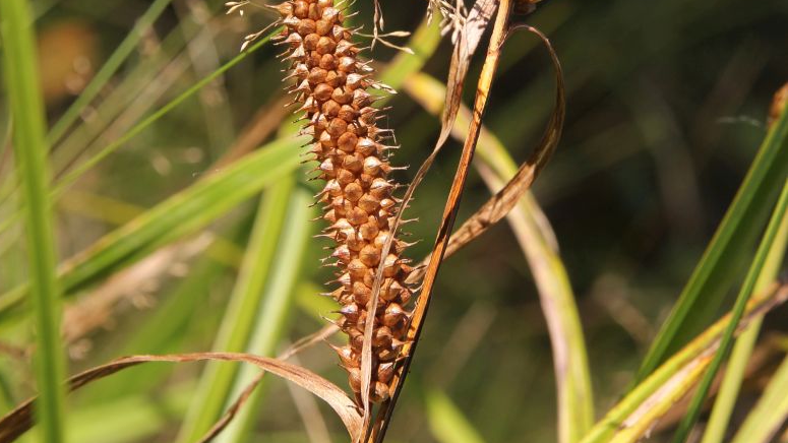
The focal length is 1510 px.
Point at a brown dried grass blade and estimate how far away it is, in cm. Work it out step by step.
Position in the image: (523, 171)
Endpoints: (445, 258), (559, 63)
Size in the image = √((559 - 445)² + (258 - 63)²) = 226 px
Real size ≈ 2.2 cm
Depth = focal length × real size / size in the image = 1510 × 2.2 / 226 = 14.7 cm
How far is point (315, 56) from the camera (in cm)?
12.9
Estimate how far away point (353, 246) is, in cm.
13.1
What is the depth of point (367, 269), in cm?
13.1
